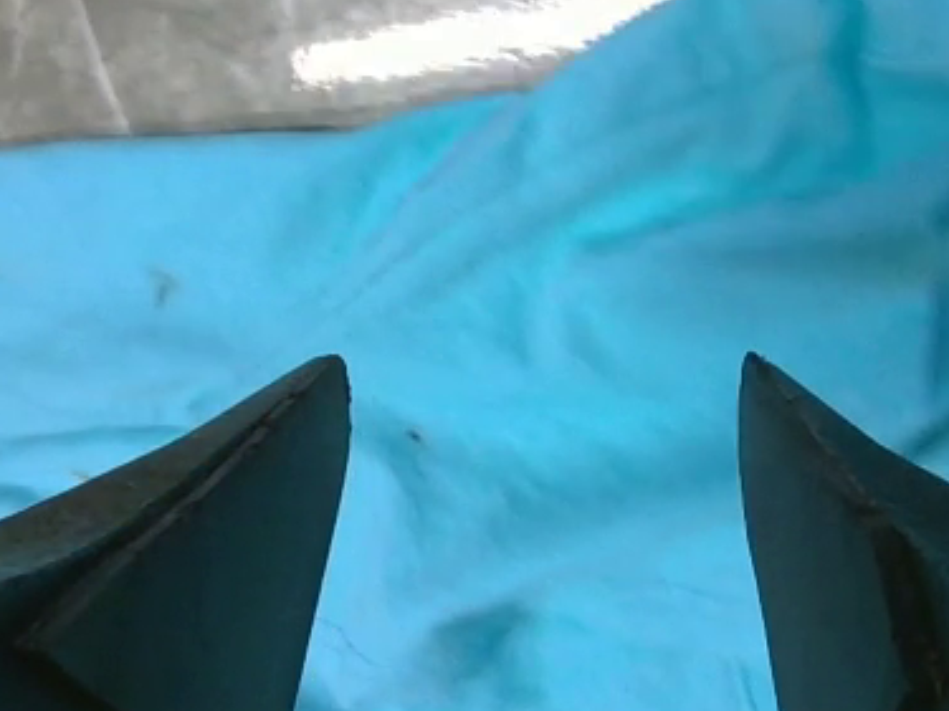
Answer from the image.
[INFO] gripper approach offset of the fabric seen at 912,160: 5.3 cm
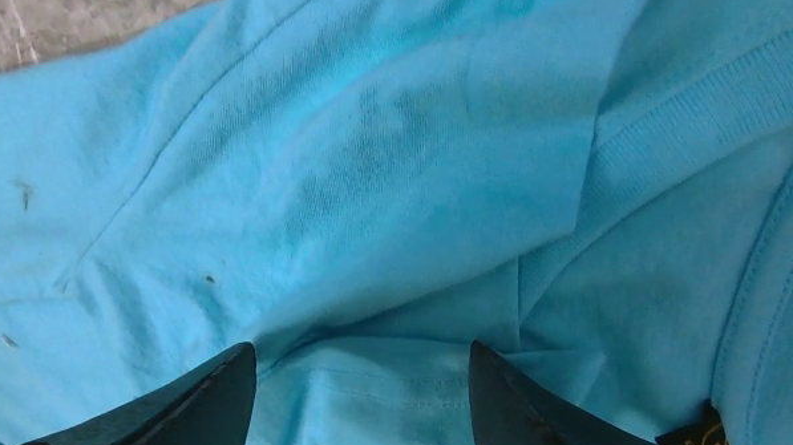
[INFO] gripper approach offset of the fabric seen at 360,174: 3.1 cm
